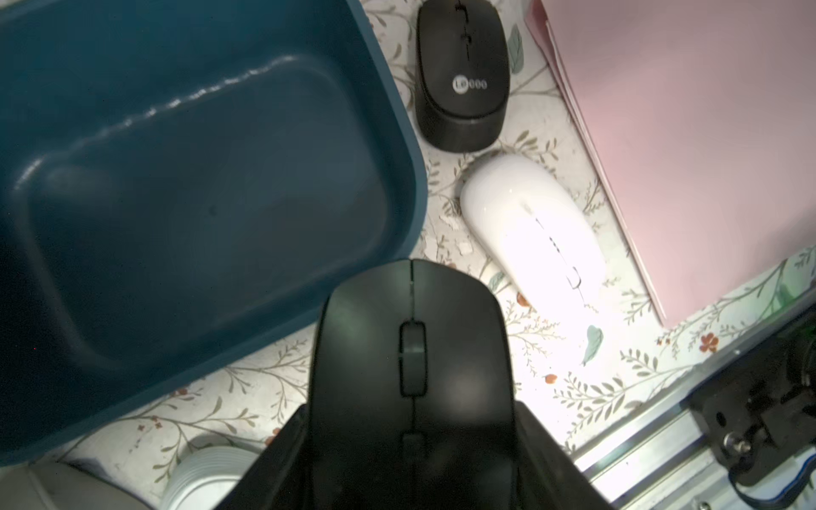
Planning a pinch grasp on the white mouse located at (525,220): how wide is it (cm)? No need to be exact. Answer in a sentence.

The breadth of the white mouse located at (525,220) is about 6 centimeters.

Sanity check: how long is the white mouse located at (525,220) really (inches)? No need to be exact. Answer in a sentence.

The estimated length of the white mouse located at (525,220) is 4 inches.

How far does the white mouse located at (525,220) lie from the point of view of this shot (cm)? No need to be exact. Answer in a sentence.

The estimated depth of the white mouse located at (525,220) from the camera is 17 centimeters.

